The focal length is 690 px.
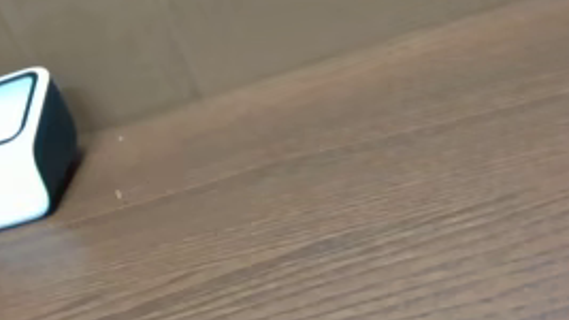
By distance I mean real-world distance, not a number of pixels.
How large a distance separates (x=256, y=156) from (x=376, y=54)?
157 mm

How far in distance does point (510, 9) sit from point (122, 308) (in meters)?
0.398

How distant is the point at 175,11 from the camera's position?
0.619 metres

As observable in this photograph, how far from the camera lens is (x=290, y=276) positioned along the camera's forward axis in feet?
1.316

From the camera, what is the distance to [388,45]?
612 mm

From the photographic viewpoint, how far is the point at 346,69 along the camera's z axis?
60.4 centimetres

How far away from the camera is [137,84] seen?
66.3cm

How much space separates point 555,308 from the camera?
1.062 feet

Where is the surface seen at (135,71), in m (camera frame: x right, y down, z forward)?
(-0.144, -0.086, 0.655)

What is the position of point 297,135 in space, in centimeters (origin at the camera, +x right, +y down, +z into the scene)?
(0.9, -2.0, 53.5)

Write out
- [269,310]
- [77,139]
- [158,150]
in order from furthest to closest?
[77,139], [158,150], [269,310]

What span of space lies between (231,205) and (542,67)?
241mm

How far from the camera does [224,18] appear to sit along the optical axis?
0.620 meters

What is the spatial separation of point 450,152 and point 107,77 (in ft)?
1.176

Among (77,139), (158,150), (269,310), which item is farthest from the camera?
(77,139)

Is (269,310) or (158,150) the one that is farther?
(158,150)

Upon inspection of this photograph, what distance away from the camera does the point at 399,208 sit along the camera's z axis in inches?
16.53

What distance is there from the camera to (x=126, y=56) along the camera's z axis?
0.647m

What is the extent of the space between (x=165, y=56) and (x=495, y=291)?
403 mm

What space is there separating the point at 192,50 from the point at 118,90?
0.295 ft

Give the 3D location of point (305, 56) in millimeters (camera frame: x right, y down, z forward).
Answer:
(19, -96, 637)

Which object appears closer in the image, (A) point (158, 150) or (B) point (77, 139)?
(A) point (158, 150)
